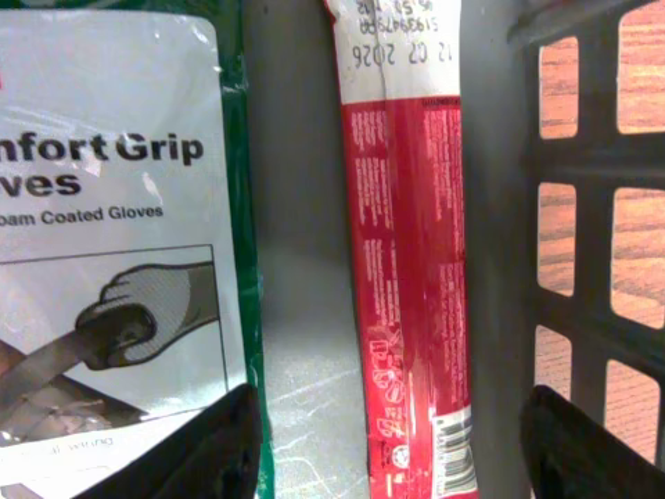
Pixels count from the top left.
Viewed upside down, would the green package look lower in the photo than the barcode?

yes

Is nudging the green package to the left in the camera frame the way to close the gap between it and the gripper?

no

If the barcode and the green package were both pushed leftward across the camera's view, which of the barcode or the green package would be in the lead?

the green package

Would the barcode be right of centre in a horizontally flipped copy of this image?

no

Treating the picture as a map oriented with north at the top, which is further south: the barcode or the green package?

the barcode

